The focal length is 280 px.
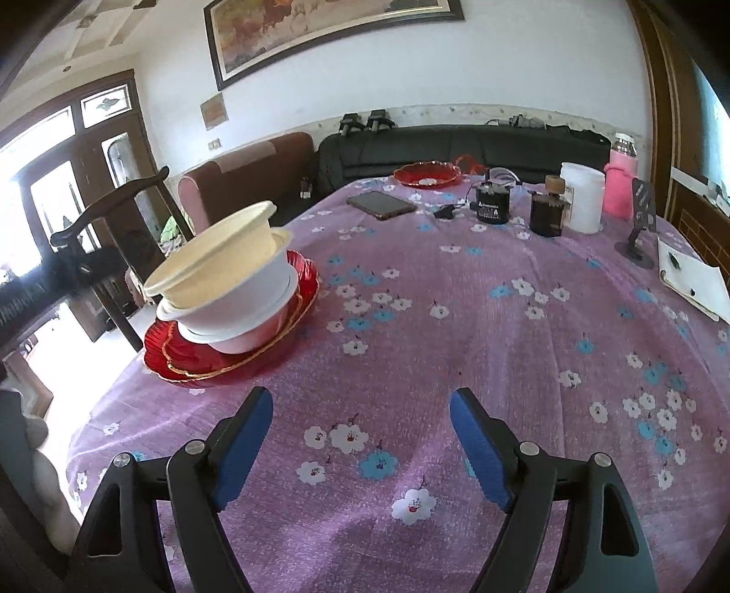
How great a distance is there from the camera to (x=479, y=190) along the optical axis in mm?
388

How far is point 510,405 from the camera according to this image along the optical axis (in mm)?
173

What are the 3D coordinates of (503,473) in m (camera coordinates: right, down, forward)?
(0.040, 0.045, 0.063)

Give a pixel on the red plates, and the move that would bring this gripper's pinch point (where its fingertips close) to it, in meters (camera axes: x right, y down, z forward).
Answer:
[199,357], offset (-0.163, 0.007, 0.117)

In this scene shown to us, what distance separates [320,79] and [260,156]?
2.449ft

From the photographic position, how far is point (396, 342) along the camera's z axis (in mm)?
243

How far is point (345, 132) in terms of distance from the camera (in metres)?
1.429

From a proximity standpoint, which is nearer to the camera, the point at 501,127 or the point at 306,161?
the point at 501,127

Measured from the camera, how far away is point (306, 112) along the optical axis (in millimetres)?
1549

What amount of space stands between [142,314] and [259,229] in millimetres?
2582

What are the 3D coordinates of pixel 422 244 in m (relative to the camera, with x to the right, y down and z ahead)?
(0.084, -0.095, 0.367)

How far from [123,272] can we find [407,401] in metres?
3.074

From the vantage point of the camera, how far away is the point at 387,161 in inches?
54.35

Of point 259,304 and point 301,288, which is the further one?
point 301,288

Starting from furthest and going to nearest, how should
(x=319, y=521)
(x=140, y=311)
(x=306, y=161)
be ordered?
(x=140, y=311) → (x=306, y=161) → (x=319, y=521)

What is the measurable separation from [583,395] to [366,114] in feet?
6.014

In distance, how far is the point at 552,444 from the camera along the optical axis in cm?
14.2

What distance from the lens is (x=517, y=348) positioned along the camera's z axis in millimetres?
210
